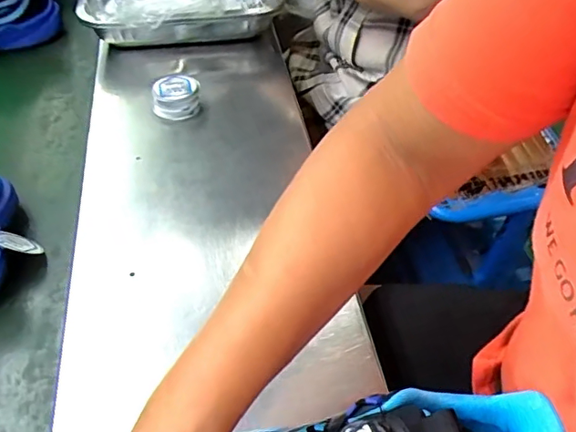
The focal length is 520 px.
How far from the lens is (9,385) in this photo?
394 mm

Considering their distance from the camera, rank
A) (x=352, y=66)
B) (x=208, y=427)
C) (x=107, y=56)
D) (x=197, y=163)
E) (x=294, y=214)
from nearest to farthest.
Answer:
(x=208, y=427), (x=294, y=214), (x=197, y=163), (x=107, y=56), (x=352, y=66)

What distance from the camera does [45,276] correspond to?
0.461 m

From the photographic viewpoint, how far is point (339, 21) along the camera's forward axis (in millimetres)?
702

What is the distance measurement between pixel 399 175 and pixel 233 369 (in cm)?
12.8

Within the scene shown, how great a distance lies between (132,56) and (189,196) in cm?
25.9

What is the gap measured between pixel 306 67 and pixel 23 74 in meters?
0.394

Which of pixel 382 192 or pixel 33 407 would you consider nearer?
pixel 382 192

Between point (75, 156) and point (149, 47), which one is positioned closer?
point (75, 156)

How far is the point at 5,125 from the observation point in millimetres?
585

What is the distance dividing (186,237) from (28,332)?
14.8cm

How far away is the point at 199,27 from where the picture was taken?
0.627 metres

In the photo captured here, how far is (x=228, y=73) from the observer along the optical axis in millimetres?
649

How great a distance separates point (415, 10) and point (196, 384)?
444 mm

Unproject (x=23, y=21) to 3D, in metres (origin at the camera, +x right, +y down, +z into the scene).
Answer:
(-0.310, -0.228, 0.612)

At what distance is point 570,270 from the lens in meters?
0.199

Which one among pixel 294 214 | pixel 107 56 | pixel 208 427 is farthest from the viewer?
pixel 107 56

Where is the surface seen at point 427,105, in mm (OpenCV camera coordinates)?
(66, -52, 246)

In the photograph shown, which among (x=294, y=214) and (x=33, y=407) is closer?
(x=294, y=214)

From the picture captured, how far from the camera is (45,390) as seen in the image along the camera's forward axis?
0.392 metres

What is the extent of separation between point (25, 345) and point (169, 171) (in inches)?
7.97

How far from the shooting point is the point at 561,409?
0.805ft

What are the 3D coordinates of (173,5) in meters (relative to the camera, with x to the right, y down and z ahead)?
(-0.131, -0.241, 0.596)
